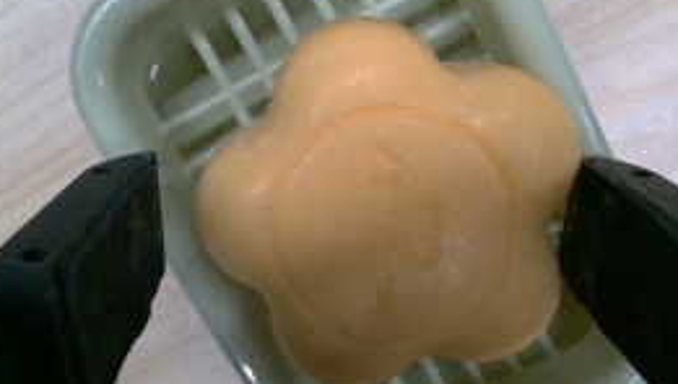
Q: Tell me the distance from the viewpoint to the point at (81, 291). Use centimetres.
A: 6.8 centimetres.
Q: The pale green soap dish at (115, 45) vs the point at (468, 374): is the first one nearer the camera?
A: yes
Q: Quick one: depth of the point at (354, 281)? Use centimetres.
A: Looks like 8.3 centimetres.
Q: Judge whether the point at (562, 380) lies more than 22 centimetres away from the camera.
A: no
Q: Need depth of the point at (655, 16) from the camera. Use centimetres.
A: 13.3 centimetres or so.
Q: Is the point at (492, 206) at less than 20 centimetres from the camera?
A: yes
